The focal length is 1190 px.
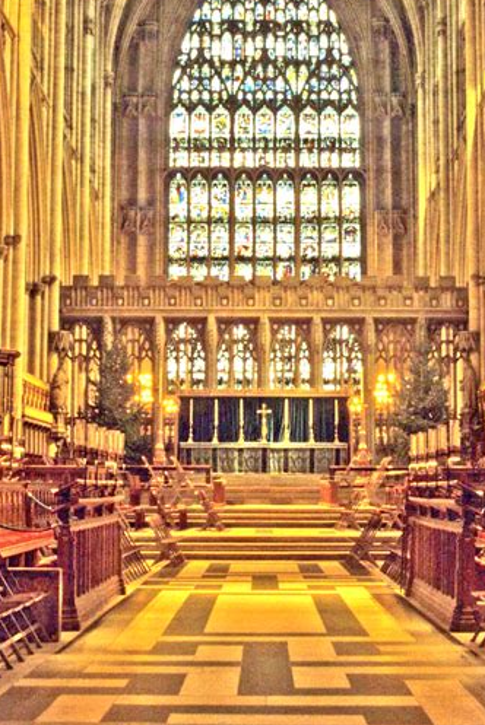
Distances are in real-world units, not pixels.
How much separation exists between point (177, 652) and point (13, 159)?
1947 cm

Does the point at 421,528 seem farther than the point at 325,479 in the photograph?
No

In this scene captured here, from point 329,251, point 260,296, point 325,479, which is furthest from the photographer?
point 329,251

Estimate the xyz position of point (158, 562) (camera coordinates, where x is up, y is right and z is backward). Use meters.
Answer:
(-2.68, -1.12, -15.99)

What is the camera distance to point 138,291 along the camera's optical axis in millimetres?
31146

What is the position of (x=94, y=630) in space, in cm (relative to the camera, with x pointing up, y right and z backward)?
(-209, -115, -930)

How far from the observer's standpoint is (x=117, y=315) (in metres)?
31.0

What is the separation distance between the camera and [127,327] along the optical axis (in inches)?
1229

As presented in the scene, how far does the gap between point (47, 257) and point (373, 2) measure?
1962 cm

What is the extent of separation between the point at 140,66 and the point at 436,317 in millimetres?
17905

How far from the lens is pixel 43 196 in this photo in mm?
29667

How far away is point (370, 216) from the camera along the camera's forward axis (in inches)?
1659

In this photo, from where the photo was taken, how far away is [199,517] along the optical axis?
2202cm

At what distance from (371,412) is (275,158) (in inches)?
589

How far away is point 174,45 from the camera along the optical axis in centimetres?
4316

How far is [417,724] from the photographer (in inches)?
227

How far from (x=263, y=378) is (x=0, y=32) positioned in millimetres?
10982

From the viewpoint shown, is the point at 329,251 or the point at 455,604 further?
the point at 329,251

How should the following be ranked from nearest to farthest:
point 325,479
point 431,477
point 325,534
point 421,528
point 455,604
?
point 455,604 → point 421,528 → point 431,477 → point 325,534 → point 325,479

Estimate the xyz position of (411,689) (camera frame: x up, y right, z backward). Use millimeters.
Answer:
(-1839, 949, -6716)

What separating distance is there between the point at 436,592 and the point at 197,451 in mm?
20293

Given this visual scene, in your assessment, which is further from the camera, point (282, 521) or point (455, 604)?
point (282, 521)

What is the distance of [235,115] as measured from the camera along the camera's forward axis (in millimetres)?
43165
